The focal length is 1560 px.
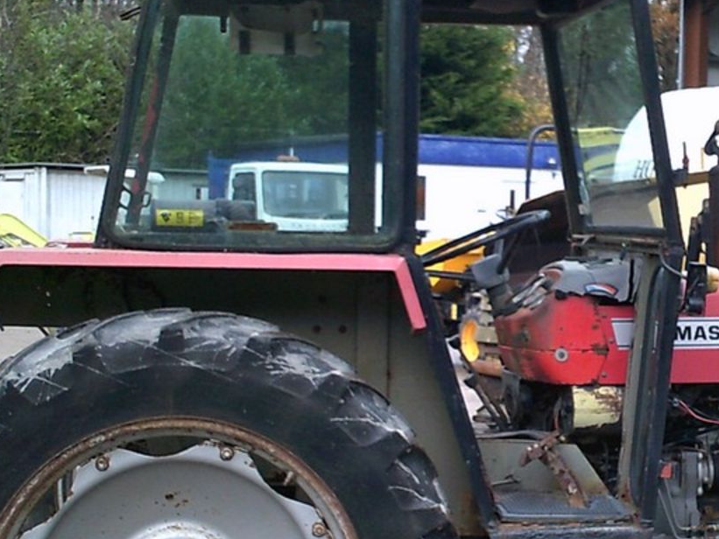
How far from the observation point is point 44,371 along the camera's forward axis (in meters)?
3.80

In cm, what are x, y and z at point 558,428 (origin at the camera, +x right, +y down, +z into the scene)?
(62, 50, 482)

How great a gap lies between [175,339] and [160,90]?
2.60 feet

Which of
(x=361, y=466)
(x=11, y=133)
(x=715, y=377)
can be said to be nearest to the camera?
(x=361, y=466)

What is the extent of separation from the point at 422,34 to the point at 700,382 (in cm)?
136

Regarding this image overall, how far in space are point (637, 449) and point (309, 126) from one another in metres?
1.32

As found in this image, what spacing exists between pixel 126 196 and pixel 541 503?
1.43m

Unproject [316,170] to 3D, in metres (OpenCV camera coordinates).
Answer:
(-0.11, -0.27, 4.29)

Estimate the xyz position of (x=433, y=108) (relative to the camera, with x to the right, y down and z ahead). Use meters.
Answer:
(0.24, -0.52, 5.09)

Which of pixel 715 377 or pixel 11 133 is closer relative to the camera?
pixel 715 377

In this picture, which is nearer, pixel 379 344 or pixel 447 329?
pixel 379 344

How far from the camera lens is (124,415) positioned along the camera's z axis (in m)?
3.83

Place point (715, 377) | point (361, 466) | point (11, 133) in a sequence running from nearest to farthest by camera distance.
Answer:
point (361, 466), point (715, 377), point (11, 133)

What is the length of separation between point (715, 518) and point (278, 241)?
175 centimetres

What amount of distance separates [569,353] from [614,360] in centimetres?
14

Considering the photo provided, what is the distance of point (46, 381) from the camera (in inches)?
149

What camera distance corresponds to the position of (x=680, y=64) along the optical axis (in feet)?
82.2

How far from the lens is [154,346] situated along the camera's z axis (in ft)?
12.6

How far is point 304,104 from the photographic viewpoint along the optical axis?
433 centimetres

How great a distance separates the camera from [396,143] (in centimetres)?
424

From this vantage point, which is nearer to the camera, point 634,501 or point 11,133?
point 634,501

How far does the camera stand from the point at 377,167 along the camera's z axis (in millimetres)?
4249

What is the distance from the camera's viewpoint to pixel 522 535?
4181 millimetres
